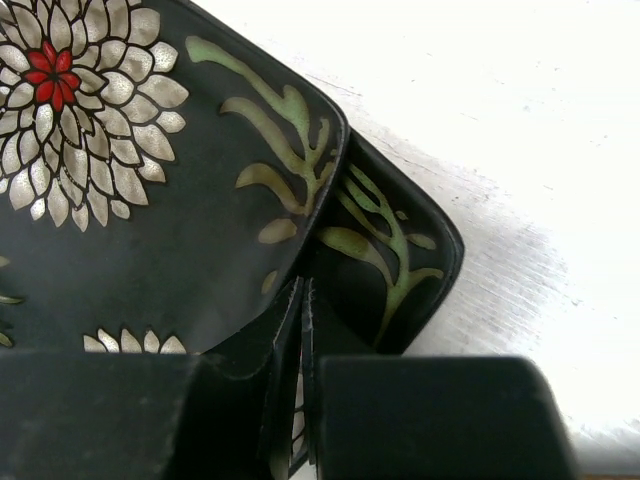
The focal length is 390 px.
Q: Does the camera see point (x=67, y=217) at a greater distance than point (x=575, y=71)? Write 1 for yes and 0 for no.
A: 1
Q: Is point (x=180, y=33) nearer the camera than point (x=381, y=157), or is it the reverse? Tell me briefly.
A: Looks like point (x=381, y=157).
Q: Find the real distance, not the image one, between point (x=334, y=331) and point (x=67, y=217). Give it in cm. Tell me briefly.
A: Roughly 15.9 centimeters in a straight line.
Q: Hey, which is nearer the camera, point (x=334, y=331) or point (x=498, y=324)? Tell me briefly.
A: Point (x=334, y=331), it seems.
Q: how far away is point (x=575, y=429) from the camera in this shot
Give it in cm. Tell me briefly.
A: 12.1 centimeters from the camera.
Q: Length of the straight line joining point (x=575, y=71) and point (x=381, y=157)? Give it in cm. Tell me briefly.
A: Roughly 6.7 centimeters.
